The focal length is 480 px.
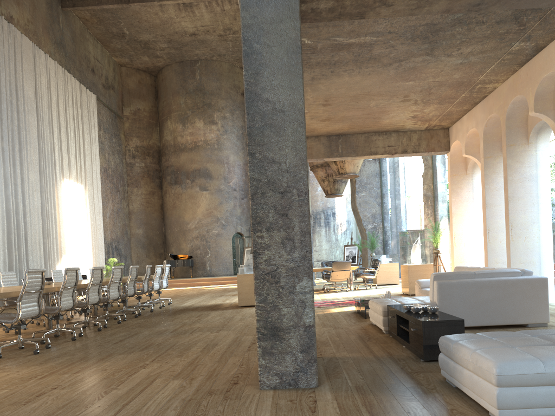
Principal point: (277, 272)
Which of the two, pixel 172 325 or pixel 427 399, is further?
pixel 172 325

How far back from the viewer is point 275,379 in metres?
3.59

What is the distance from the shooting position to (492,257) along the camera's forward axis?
30.4 ft

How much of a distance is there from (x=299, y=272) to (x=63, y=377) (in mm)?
2468

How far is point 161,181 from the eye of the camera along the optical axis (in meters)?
26.6

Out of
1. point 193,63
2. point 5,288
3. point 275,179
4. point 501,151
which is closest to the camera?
point 275,179

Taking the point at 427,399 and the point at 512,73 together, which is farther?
the point at 512,73

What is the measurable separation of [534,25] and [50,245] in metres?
15.3

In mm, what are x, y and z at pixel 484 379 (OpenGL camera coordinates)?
(1194, -617, -2743)

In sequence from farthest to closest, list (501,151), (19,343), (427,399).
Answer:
1. (501,151)
2. (19,343)
3. (427,399)

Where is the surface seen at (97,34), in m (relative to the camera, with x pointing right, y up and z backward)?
(-8.09, 10.69, -21.39)

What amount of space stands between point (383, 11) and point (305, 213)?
7.70 ft

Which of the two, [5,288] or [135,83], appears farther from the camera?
[135,83]

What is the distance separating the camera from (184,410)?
3.18 m

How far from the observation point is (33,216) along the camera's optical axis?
15.4m

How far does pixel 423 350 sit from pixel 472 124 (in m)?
7.12

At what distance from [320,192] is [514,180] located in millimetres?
16630

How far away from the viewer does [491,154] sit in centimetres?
921

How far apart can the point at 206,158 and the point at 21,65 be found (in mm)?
10547

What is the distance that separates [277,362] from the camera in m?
3.59

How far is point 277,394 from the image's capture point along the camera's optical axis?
3.45 metres

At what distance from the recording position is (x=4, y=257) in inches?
540

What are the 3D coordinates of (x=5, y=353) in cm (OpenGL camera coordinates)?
(-335, -100, -586)
